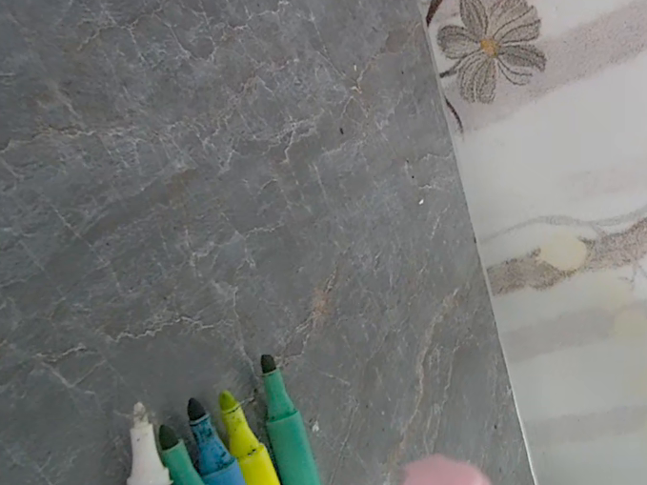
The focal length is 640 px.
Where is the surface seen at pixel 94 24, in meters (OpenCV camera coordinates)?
(-0.081, -0.076, 0.260)

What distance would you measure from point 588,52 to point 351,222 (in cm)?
32.4

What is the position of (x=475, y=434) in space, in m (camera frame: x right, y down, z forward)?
(0.116, 0.134, 0.463)

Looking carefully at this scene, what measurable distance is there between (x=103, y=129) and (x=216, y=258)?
0.216 feet

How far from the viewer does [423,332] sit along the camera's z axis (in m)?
0.431

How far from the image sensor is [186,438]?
0.254m

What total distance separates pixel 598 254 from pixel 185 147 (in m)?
0.439

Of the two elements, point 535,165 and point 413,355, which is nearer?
point 413,355

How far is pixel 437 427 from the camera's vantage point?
0.420 metres

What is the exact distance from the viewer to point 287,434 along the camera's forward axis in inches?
11.08

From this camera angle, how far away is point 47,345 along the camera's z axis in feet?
0.722

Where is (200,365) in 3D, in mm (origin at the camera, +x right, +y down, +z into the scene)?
(-45, 45, 267)

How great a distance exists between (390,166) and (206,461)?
0.795 feet

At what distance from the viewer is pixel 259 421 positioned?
0.287 meters

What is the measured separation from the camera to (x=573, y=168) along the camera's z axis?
0.579 meters

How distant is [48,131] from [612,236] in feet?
1.626

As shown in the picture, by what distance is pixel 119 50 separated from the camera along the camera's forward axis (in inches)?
10.51

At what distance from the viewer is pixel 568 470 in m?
0.630

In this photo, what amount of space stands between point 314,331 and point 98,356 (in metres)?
0.123
